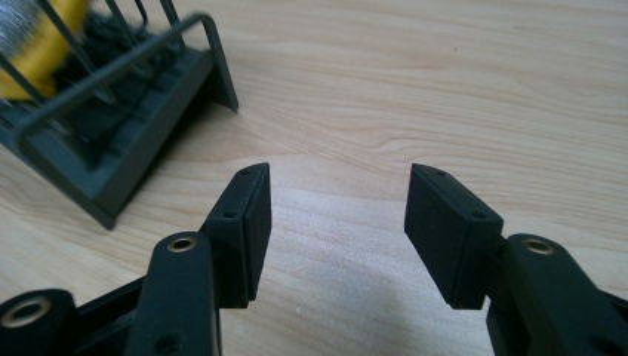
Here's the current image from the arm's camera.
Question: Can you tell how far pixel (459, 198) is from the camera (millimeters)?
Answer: 80 millimeters.

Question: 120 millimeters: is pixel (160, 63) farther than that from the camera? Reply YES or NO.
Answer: YES.

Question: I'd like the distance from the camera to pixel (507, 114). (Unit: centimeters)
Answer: 17.4 centimeters.

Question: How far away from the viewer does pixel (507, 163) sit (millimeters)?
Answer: 156 millimeters.

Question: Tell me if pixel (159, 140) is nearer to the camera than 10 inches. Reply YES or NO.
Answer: YES.

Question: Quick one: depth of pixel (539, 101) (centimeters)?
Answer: 17.9 centimeters.

